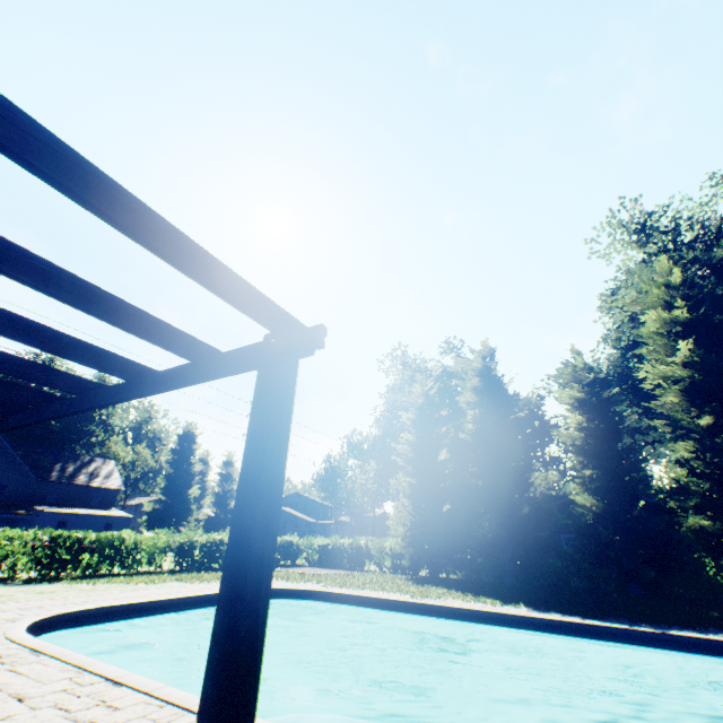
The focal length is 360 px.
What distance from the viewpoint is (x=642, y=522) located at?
1616cm

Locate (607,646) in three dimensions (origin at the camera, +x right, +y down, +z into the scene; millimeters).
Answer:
(6723, 7804, 9891)

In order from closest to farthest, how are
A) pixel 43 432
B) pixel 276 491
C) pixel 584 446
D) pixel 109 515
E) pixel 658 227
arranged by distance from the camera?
pixel 276 491 < pixel 584 446 < pixel 658 227 < pixel 109 515 < pixel 43 432

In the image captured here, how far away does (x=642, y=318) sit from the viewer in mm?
19391

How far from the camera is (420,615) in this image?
12.5m

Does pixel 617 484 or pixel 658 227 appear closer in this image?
pixel 617 484

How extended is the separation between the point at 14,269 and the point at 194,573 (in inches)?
836

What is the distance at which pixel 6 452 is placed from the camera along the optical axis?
4122cm

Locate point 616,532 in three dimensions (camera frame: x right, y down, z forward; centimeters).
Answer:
(1219, 819, 1730)

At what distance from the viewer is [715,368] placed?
16844 millimetres

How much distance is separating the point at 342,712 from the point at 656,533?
14.5 metres

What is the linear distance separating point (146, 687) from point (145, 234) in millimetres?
6341

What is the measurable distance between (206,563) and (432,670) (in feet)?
47.9

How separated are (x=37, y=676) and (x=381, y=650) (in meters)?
10.7

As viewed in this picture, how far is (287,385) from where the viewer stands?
2.00 metres

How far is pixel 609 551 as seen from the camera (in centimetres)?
1770

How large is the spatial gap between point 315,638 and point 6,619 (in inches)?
383

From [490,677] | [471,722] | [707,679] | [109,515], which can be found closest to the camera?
[707,679]

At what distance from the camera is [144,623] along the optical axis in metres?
10.8

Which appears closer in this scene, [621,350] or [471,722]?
[471,722]

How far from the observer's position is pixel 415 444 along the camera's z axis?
23.0 meters

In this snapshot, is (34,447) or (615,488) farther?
(34,447)

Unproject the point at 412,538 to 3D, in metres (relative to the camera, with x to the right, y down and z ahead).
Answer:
(2.90, 9.98, 20.41)
